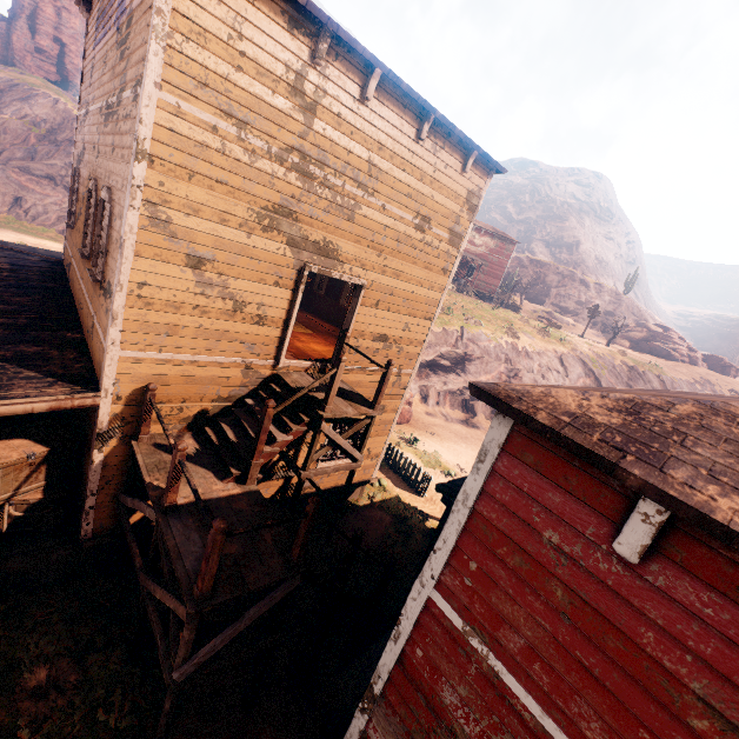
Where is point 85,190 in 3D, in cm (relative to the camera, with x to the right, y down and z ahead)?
(-733, -463, 967)

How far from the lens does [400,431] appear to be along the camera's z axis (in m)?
19.7

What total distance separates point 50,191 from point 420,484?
46579mm

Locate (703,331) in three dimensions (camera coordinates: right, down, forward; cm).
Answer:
(6268, -721, 7092)

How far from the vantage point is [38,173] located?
37.7m

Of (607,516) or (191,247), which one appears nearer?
(607,516)

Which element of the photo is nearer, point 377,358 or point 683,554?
point 683,554

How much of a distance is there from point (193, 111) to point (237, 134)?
0.69 metres

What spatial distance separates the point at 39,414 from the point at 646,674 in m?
12.4

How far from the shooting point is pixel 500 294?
143 feet

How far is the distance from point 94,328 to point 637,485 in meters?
8.82

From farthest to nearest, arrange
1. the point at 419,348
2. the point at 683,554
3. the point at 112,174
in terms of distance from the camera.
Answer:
the point at 419,348
the point at 112,174
the point at 683,554

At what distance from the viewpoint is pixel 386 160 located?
804 cm

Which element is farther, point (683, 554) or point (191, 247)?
point (191, 247)

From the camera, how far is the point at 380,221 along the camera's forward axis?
28.2ft

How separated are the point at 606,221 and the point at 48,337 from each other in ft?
278

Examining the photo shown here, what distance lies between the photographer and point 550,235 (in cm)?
6596

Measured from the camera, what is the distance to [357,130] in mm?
7358

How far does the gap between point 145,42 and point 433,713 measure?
9088 mm

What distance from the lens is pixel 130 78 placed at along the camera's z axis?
6050 millimetres

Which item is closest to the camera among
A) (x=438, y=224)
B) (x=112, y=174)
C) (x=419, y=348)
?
(x=112, y=174)

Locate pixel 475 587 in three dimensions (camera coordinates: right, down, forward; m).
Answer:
(0.97, 1.98, 3.43)

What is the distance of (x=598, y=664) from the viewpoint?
8.91ft
